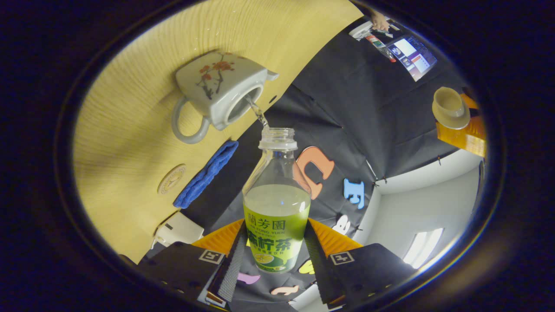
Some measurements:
white teapot (x, y): (x=219, y=92)
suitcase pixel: no suitcase in this image
